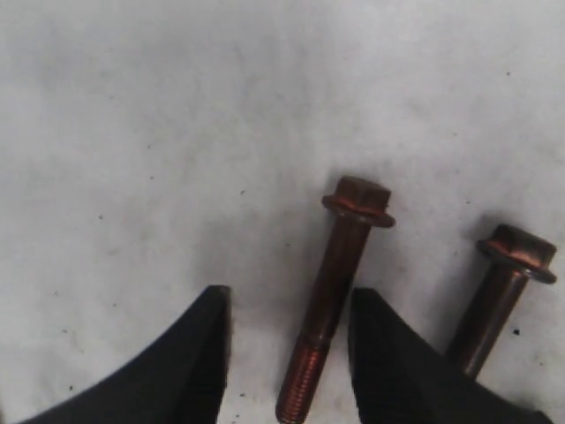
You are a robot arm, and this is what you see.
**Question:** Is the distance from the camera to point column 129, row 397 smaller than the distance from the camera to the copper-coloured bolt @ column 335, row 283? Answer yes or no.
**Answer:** Yes

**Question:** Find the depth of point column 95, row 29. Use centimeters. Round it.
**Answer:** Roughly 13 centimeters from the viewpoint.

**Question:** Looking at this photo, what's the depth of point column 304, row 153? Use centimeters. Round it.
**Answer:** About 13 centimeters.

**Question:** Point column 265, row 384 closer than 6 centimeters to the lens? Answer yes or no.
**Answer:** No

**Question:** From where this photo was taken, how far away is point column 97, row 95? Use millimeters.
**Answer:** Its depth is about 130 millimeters.

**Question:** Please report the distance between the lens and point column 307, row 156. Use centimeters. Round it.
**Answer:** 13 centimeters.

